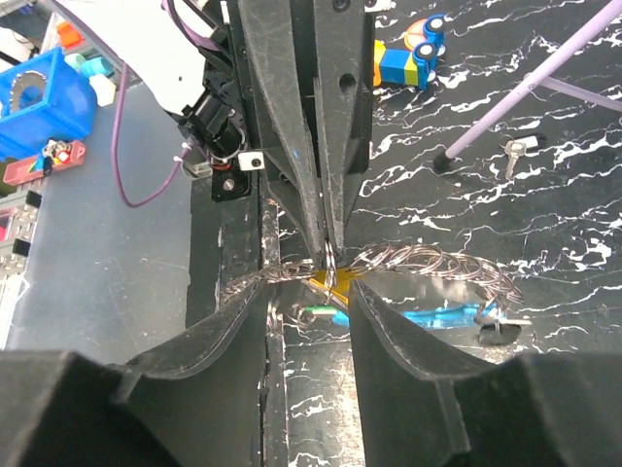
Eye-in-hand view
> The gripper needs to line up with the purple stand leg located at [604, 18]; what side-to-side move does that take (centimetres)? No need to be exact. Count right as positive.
24
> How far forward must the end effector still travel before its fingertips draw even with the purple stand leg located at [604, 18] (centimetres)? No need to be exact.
25
